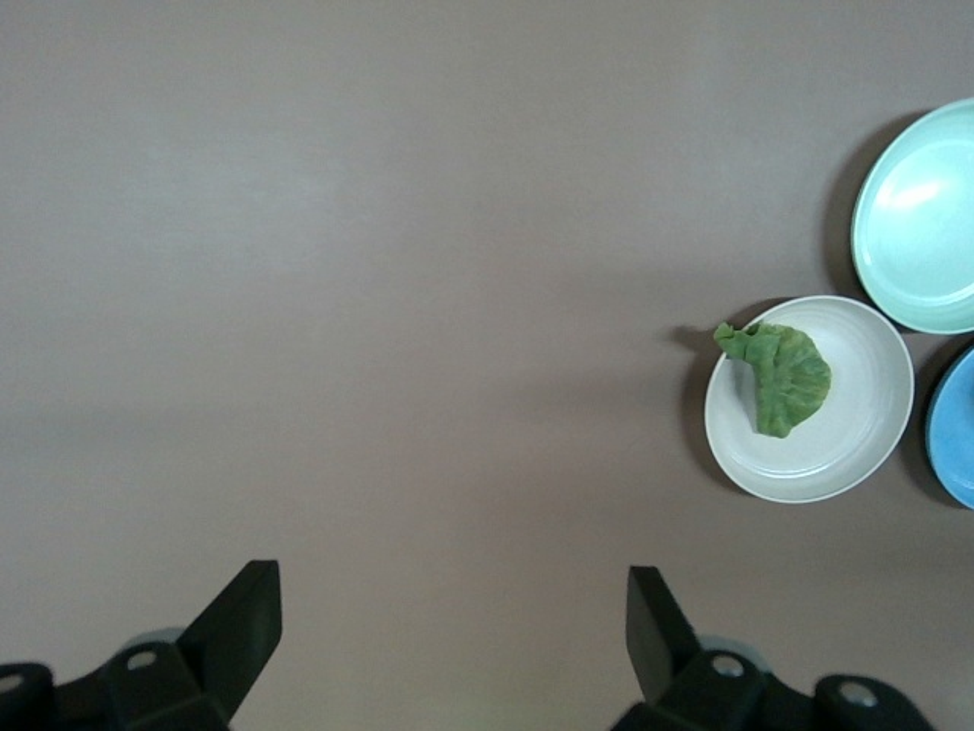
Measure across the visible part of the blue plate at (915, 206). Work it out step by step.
Actual span: about 17.4 cm
Edges: (912, 125), (912, 328)
Apparent span = 328 - 125 = 203 px
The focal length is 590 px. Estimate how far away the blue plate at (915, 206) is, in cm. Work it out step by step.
Depth = focal length * actual span / apparent span = 590 * 17.4 / 203 = 50.6 cm
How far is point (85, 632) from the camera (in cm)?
57.6
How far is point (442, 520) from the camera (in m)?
0.570
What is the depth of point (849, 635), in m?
0.624
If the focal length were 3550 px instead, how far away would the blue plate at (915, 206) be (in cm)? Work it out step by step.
Depth = focal length * actual span / apparent span = 3550 * 17.4 / 203 = 304.3 cm
